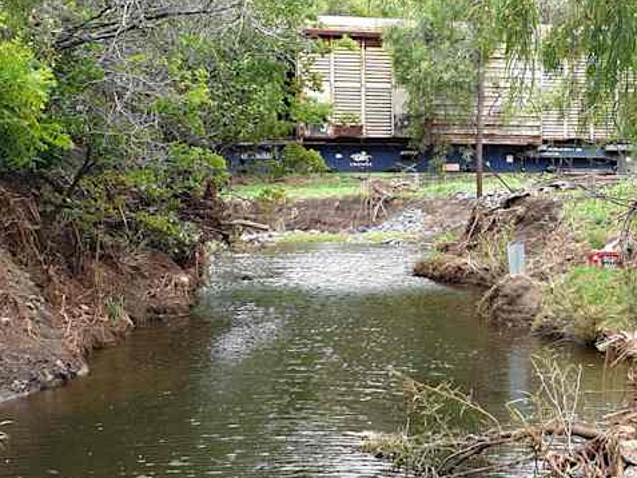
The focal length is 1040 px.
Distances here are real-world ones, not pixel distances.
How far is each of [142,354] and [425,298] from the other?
5.46m

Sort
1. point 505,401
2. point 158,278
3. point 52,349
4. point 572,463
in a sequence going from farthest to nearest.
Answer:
point 158,278 → point 52,349 → point 505,401 → point 572,463

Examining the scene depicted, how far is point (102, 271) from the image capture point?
15.2 m

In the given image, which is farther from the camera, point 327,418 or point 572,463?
point 327,418

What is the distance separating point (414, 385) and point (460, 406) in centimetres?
221

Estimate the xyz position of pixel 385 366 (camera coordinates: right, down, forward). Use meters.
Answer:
(0.77, 1.44, 11.92)

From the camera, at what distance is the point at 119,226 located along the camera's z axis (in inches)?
614

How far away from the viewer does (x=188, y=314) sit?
16.6 meters

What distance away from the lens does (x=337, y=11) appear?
48219mm

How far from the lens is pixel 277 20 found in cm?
1722

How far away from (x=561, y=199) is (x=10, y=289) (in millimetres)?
11013

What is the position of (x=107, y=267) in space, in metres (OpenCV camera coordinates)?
(-2.88, 0.39, 15.60)

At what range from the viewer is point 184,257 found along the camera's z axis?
1766 cm

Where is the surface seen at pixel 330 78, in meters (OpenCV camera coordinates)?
(0.39, -4.66, 30.59)

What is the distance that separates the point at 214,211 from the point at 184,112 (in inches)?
136

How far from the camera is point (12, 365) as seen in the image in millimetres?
11559

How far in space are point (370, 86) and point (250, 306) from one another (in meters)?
15.3

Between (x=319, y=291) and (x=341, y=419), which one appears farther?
(x=319, y=291)

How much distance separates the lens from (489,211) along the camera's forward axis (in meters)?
20.5

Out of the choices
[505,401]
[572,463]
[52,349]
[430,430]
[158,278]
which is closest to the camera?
[572,463]

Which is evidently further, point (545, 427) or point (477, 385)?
point (477, 385)

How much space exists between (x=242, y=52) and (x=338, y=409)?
7659 millimetres

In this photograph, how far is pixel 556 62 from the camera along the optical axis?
8.04m
